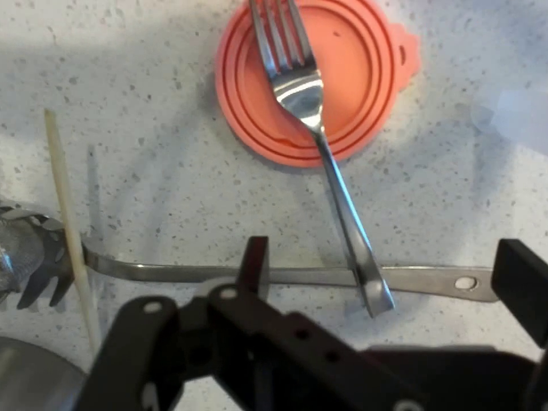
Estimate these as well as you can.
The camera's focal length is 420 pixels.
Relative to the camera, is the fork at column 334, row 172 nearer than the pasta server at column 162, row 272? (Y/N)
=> Y
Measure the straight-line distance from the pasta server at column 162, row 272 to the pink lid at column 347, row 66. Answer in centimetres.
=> Looks like 16.1 centimeters.
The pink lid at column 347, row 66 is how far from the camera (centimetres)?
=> Looks like 21.4 centimeters.
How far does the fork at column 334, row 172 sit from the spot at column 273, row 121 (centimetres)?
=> It comes to 4.2 centimeters.
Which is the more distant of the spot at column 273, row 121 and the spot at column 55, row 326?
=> The spot at column 55, row 326 is the more distant one.
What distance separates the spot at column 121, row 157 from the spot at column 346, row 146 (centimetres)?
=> Somewhere around 12.3 centimeters.
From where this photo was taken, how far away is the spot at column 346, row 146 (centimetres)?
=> Around 22.7 centimeters.
